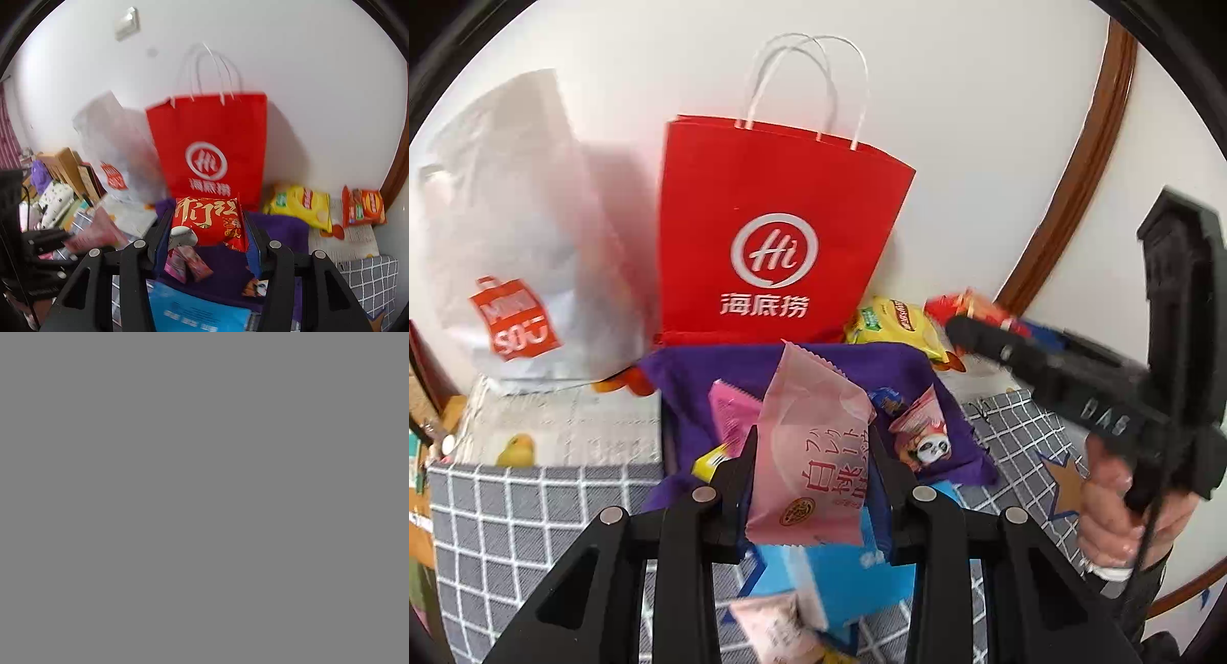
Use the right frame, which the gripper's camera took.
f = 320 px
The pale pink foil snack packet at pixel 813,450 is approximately thirty-five millimetres in width.
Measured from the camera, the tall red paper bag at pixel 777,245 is two hundred ninety-one millimetres away.
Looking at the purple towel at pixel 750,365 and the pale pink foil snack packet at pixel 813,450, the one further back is the purple towel.
